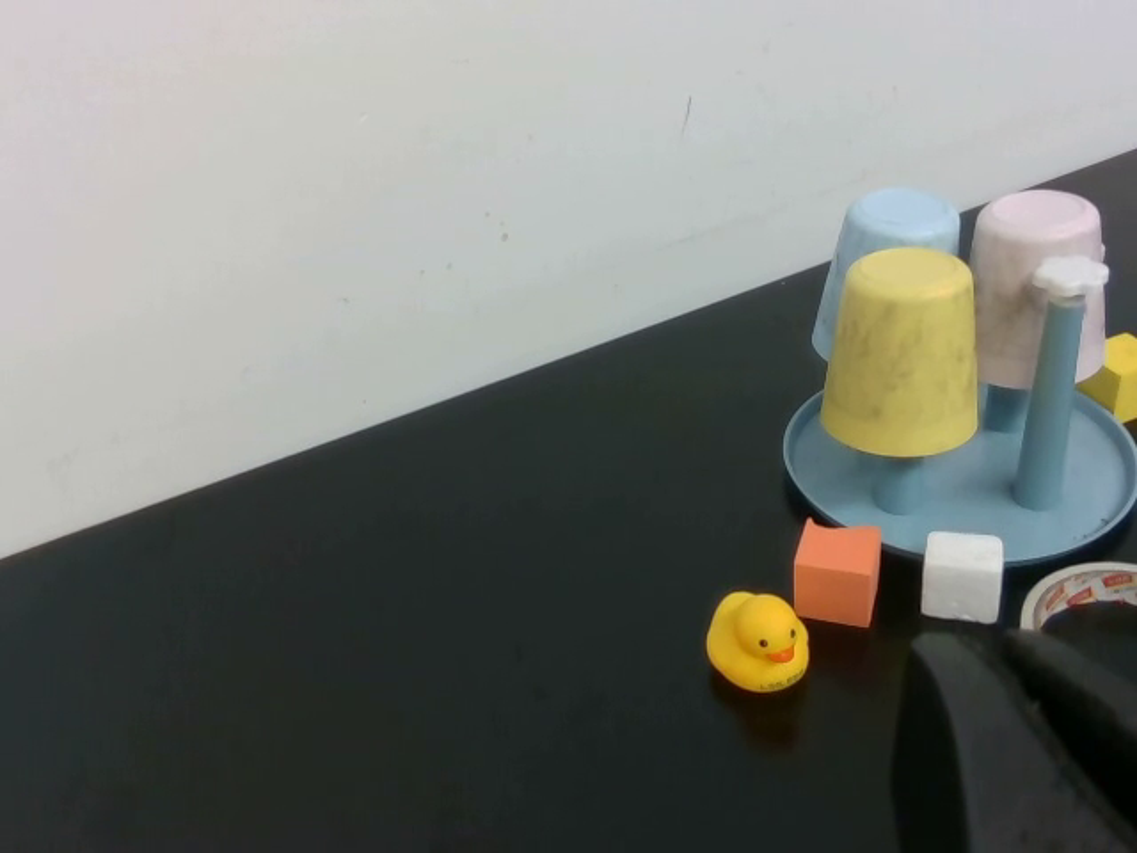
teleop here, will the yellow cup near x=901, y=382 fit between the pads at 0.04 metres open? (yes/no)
No
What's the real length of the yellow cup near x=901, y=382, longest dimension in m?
0.108 metres
